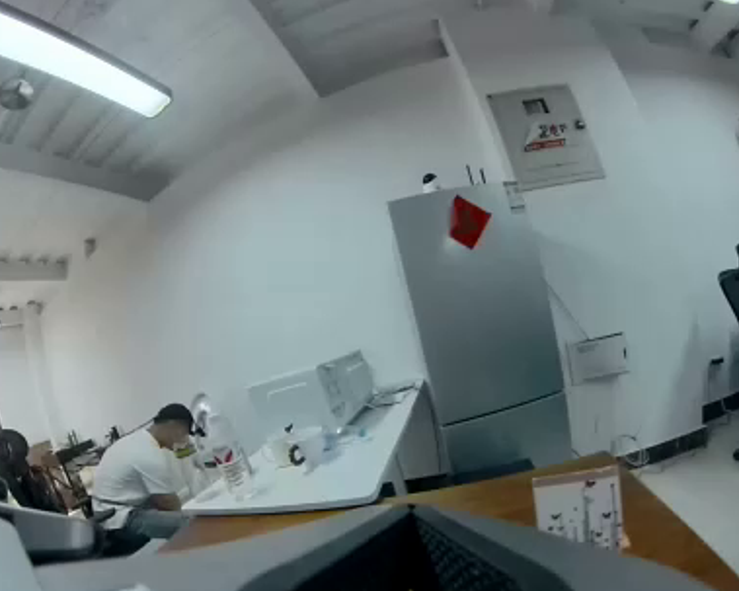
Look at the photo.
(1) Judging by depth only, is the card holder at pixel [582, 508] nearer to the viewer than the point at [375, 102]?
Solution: Yep.
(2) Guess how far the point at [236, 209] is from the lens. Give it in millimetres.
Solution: 1749 millimetres.
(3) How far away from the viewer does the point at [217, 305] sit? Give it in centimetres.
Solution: 173.3 centimetres.
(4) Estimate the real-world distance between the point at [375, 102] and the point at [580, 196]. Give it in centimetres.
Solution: 120.0 centimetres.
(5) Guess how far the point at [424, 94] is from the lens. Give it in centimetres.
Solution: 154.8 centimetres.
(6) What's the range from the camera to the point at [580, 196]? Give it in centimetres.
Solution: 128.2 centimetres.
